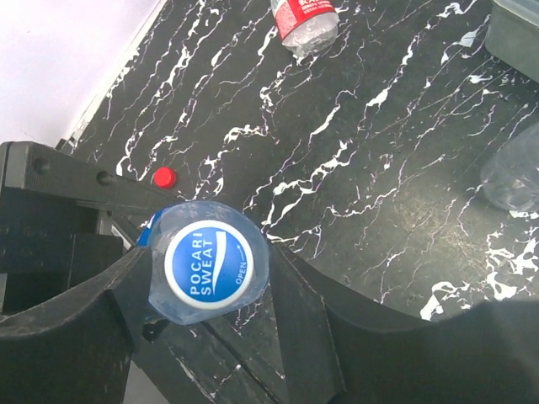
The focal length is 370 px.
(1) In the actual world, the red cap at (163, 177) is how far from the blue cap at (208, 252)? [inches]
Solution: Just about 17.1 in.
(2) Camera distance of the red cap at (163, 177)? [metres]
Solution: 0.552 m.
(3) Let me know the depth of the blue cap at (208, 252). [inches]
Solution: I'd say 5.0 in.
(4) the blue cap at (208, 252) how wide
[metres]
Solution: The blue cap at (208, 252): about 0.031 m.
